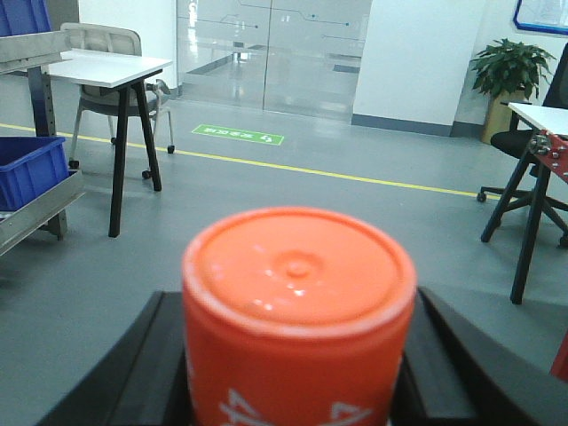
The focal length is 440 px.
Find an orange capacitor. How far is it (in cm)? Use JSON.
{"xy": [299, 303], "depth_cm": 7.4}
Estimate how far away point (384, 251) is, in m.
0.088
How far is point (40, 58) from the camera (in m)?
1.483
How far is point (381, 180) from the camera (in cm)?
307.6
